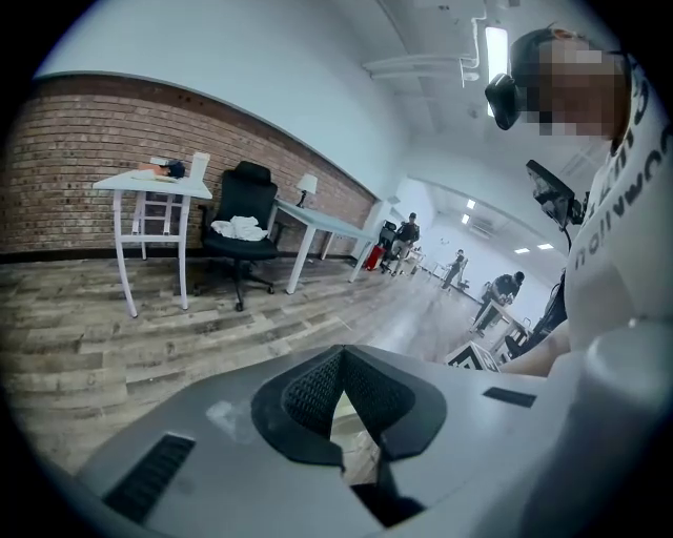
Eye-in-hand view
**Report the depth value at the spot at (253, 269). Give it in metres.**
1.597 metres

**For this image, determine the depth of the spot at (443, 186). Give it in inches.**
92.8 inches

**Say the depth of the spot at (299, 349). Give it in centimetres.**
98.9 centimetres

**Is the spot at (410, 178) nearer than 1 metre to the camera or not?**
nope

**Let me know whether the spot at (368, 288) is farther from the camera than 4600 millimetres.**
nope

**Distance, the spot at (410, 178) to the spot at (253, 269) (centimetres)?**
316.0 centimetres

